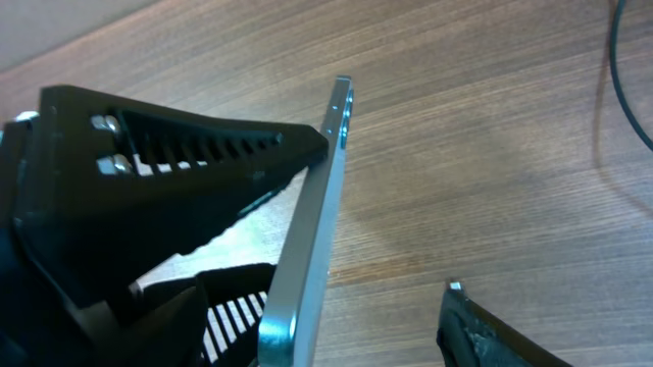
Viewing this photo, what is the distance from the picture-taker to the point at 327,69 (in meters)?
0.351

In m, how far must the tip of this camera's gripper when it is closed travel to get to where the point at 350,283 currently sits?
0.225

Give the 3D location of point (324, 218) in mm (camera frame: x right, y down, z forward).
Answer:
(1, 11, 99)

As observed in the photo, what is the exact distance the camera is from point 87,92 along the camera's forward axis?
0.091 meters

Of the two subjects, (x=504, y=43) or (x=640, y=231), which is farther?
(x=504, y=43)

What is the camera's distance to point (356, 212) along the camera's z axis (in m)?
0.319

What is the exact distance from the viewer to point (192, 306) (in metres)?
0.085

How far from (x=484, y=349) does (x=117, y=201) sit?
7.9 cm

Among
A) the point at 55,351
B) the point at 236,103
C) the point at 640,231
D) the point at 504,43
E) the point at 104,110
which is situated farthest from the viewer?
the point at 236,103

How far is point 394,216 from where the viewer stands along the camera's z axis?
1.014 feet

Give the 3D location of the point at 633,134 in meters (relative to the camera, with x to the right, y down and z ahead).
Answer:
(0.253, -0.040, 0.268)

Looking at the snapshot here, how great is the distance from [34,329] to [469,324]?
8.9 cm

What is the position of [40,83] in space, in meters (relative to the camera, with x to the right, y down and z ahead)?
(-0.406, -0.143, 0.470)

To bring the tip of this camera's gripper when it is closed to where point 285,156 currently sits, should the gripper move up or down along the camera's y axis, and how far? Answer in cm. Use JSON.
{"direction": "up", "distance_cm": 4.3}

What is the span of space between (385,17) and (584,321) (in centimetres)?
32.5

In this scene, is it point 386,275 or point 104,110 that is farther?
point 386,275

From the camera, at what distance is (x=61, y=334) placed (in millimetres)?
64

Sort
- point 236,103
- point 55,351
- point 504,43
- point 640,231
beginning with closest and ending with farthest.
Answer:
point 55,351 < point 640,231 < point 504,43 < point 236,103

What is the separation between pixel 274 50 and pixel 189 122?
0.992 ft

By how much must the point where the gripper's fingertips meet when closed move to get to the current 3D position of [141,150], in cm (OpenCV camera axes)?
(-5.4, -4.4, 0.3)

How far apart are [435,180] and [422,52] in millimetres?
129

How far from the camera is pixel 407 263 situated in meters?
0.299

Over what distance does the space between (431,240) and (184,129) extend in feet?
0.821

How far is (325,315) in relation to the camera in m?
0.311

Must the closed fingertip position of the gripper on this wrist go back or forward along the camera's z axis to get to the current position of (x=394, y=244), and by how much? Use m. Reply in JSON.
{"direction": "forward", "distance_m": 0.210}

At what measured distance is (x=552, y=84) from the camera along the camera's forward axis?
29.0 centimetres
